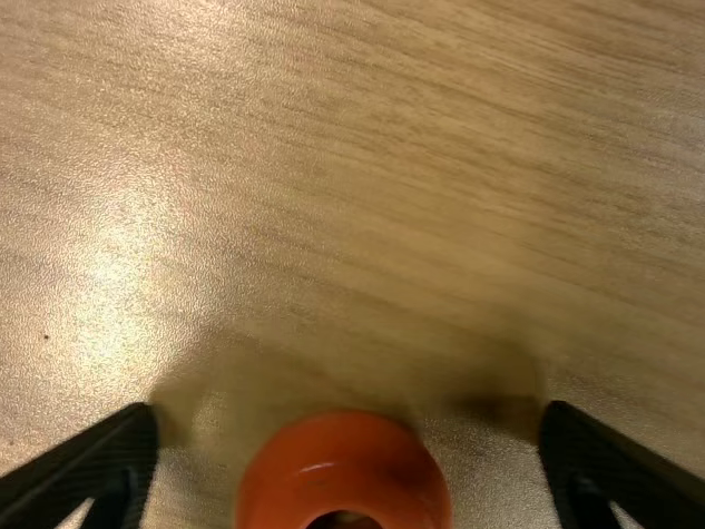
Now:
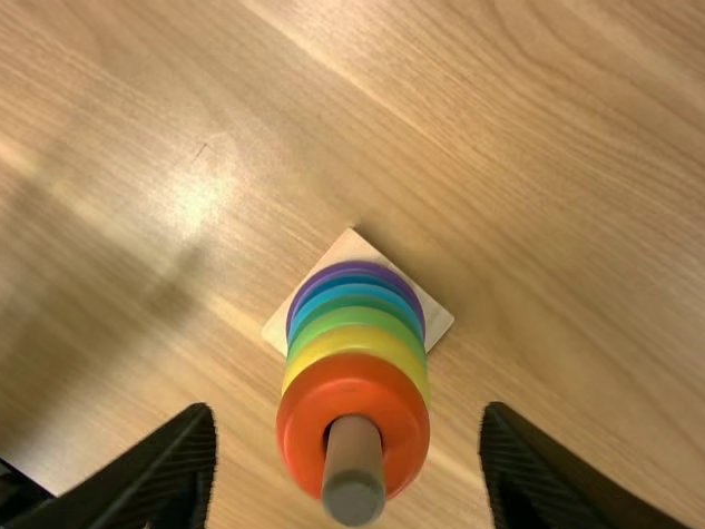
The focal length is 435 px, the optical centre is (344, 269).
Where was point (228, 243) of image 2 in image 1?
out of view
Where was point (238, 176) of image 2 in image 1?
out of view
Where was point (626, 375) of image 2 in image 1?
[287, 369]
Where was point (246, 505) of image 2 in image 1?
out of view
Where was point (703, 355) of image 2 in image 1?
[478, 240]
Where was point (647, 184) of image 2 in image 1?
out of view
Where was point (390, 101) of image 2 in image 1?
out of view
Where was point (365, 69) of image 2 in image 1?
out of view
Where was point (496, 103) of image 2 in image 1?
out of view
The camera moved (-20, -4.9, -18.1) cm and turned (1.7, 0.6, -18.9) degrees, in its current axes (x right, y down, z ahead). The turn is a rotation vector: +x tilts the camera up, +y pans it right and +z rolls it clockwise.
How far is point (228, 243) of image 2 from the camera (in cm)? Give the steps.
In image 1: out of view, so can't triangulate
Estimated depth ≈ 27.3 cm
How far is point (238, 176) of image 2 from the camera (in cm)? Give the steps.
In image 1: out of view, so can't triangulate
Estimated depth ≈ 26.9 cm
